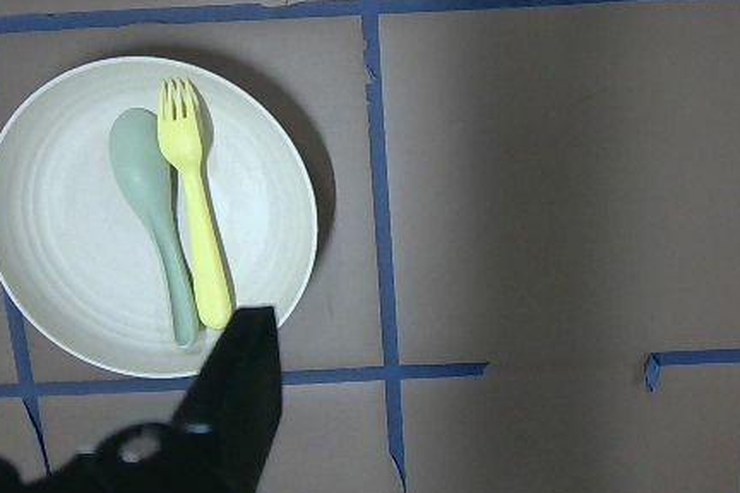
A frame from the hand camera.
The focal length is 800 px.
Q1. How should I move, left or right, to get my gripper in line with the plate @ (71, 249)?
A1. left

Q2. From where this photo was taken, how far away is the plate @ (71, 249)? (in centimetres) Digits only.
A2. 49.6

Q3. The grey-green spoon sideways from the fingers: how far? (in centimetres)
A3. 20.3 to the left

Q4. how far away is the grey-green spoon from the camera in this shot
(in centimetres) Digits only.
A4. 46.9

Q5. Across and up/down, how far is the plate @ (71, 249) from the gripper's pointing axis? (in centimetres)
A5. 25.9 to the left and 10.3 down

